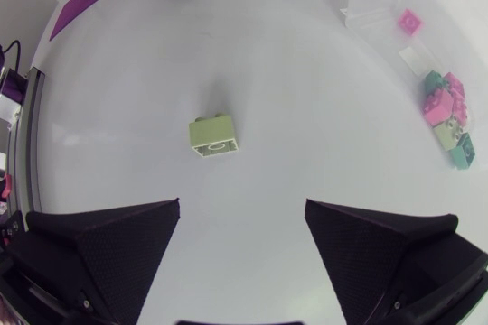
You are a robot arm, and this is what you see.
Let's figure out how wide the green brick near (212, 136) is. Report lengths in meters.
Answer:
0.033 m
